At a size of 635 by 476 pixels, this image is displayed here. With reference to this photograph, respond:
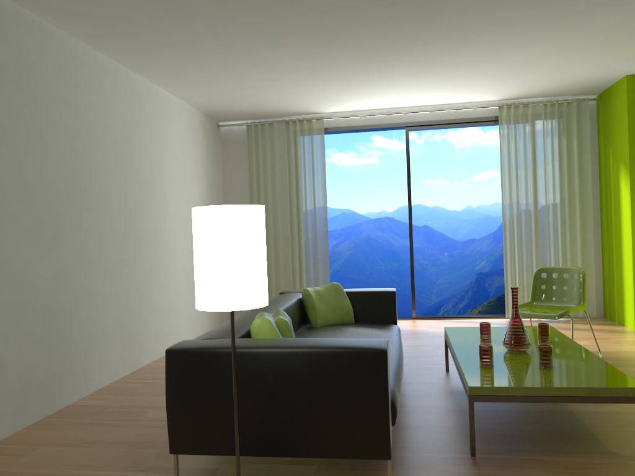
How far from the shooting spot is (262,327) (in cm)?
270

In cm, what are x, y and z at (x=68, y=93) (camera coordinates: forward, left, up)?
(395, 179, 104)

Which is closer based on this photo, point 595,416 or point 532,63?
point 595,416

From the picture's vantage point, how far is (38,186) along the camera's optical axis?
11.8ft

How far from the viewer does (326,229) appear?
692 centimetres

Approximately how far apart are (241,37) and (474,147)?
9.50 meters

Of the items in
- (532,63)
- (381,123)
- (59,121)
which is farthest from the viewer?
(381,123)

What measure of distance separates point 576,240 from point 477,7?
12.2ft

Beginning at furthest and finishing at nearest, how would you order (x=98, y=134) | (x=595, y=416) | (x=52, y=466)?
1. (x=98, y=134)
2. (x=595, y=416)
3. (x=52, y=466)

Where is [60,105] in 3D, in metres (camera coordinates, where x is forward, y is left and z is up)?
(3.85, 1.80, 0.93)

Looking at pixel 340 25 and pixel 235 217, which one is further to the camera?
pixel 340 25

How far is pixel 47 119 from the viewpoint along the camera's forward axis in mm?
3707

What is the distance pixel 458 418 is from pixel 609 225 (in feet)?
13.4

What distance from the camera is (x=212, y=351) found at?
8.07ft

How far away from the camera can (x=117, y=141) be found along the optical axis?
4607 mm

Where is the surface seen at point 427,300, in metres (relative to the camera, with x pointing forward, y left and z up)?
(12.98, -2.60, -1.49)

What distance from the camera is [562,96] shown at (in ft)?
21.4

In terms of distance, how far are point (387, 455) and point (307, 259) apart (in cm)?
471

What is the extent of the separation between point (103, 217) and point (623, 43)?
4534 mm

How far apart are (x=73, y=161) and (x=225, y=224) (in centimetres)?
246

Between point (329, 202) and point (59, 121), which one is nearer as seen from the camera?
point (59, 121)

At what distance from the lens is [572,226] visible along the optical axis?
648cm

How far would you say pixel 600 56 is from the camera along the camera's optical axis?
4974 mm
